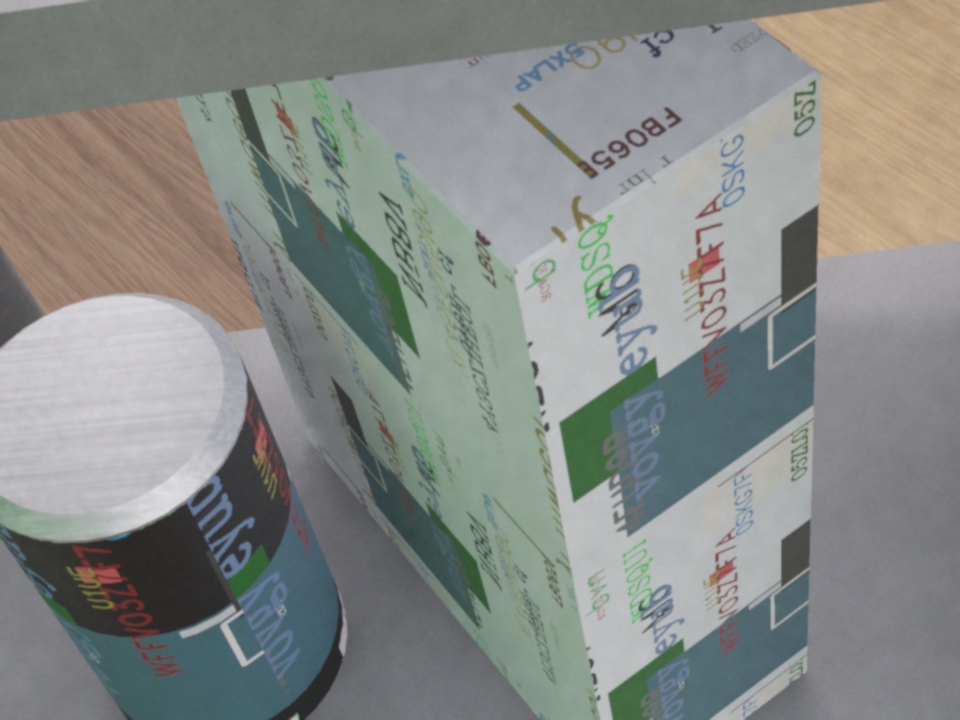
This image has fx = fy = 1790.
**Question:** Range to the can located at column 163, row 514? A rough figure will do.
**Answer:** 377 millimetres.

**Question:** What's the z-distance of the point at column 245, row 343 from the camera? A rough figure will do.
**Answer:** 552 millimetres.

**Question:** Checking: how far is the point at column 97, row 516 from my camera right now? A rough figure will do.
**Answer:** 375 millimetres.

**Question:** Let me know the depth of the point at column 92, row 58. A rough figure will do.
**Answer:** 210 millimetres.

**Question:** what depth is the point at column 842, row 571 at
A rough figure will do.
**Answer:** 479 millimetres.

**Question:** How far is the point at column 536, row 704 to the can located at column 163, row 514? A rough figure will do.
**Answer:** 127 millimetres.

